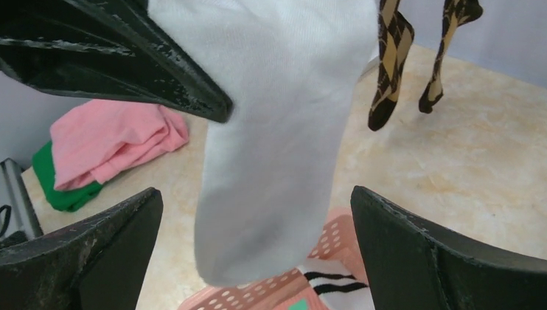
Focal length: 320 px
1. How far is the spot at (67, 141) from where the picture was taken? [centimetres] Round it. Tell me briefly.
Relative to the camera, the spot at (67, 141) sits at a depth of 57 cm.
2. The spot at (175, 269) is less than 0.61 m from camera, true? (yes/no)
Yes
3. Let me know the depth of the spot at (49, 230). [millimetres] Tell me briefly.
The depth of the spot at (49, 230) is 496 mm.
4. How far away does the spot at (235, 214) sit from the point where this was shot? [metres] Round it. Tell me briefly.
Along the camera's viewing axis, the spot at (235, 214) is 0.15 m out.
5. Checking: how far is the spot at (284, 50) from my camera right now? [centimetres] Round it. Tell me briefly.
The spot at (284, 50) lies at roughly 12 cm from the camera.
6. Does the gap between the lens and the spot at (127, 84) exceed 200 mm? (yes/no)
No
